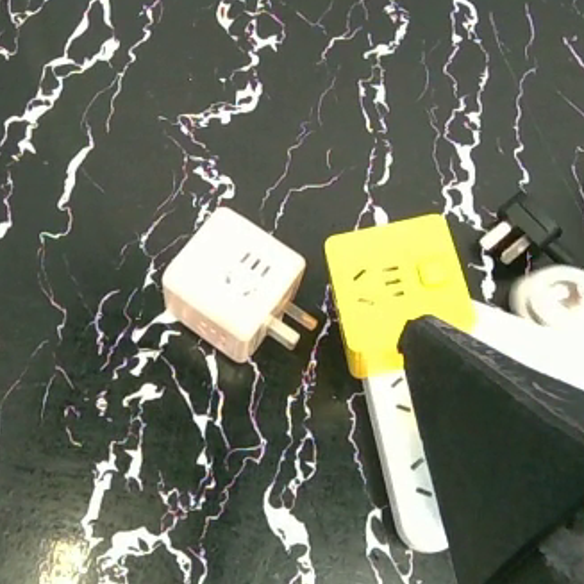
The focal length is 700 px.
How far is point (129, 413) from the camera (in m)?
0.386
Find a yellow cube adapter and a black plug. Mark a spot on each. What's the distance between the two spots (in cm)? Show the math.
Yellow cube adapter: at (395, 274), depth ≈ 32.1 cm
Black plug: at (525, 229), depth ≈ 40.4 cm
Gap across the image ≈ 10.1 cm
Depth gap = 40.4 - 32.1 = 8.3 cm
Distance = √(gap across the image² + depth gap²) = √(10.1² + 8.3²) = 13.1 cm
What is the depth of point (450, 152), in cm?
46.2
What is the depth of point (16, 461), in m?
0.374
